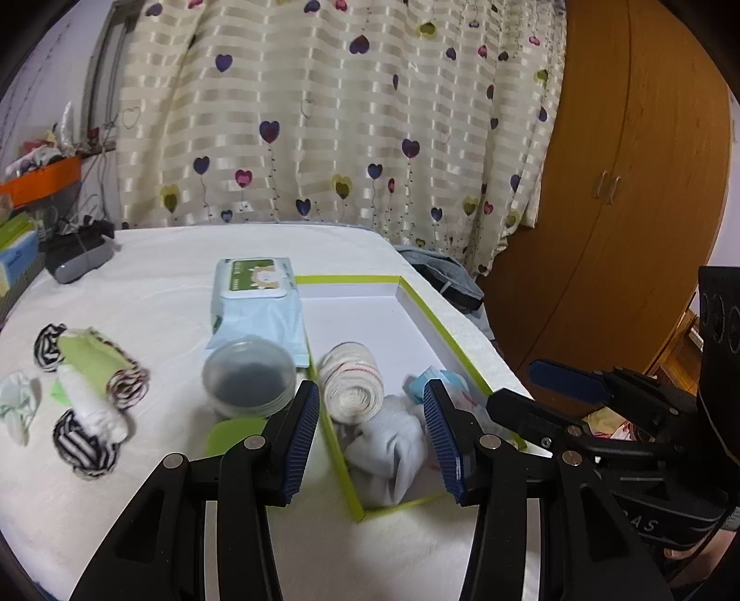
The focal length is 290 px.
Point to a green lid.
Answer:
[234,437]

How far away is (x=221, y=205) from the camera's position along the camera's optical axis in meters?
0.631

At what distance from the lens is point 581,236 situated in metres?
0.723

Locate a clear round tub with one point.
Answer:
(250, 377)

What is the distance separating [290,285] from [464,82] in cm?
85.7

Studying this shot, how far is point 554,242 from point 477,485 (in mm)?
1028

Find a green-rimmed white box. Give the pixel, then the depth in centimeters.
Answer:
(415, 300), 37.0 centimeters

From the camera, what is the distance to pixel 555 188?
30.78 inches

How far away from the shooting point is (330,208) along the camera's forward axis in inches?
30.83

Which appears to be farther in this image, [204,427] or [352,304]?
[352,304]

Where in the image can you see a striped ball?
(83,446)

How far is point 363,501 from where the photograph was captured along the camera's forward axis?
15.7cm

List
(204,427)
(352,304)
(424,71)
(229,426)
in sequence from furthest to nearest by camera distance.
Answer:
(424,71) > (352,304) > (204,427) > (229,426)

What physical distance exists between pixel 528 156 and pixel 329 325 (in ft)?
3.047

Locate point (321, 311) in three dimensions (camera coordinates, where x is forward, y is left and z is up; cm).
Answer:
(35.0, 6.0, 0.2)

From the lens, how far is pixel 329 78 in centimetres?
53.7

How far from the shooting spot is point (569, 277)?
79.0 centimetres

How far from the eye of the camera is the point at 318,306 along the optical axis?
1.176 ft

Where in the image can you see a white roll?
(93,405)

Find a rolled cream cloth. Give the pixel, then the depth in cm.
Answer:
[354, 382], 19.5 cm

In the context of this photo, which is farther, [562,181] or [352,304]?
[562,181]

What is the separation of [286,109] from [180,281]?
1.655 feet

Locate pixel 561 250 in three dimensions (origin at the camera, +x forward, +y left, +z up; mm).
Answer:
(806, -661, 217)
